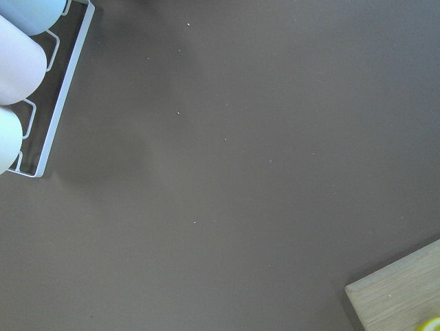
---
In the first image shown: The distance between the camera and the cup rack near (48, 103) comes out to 38.8 cm.
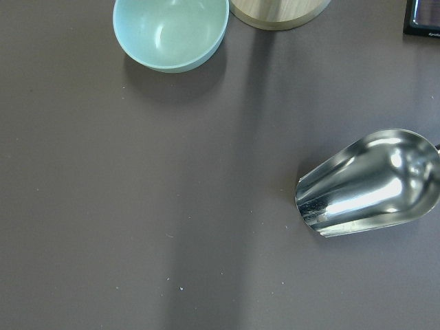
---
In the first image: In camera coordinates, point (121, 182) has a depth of 38.5 cm.
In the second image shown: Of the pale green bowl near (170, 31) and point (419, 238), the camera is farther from the pale green bowl near (170, 31).
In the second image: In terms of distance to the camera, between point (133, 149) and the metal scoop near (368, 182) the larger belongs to point (133, 149).
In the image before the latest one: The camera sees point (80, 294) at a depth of 38.1 cm.
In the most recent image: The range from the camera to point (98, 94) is 42.0 cm.
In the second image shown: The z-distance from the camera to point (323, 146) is 37.7 cm.
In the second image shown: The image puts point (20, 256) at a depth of 40.2 cm.
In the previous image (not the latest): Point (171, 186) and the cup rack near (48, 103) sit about 18.0 cm from each other.
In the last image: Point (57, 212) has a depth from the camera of 40.4 cm.
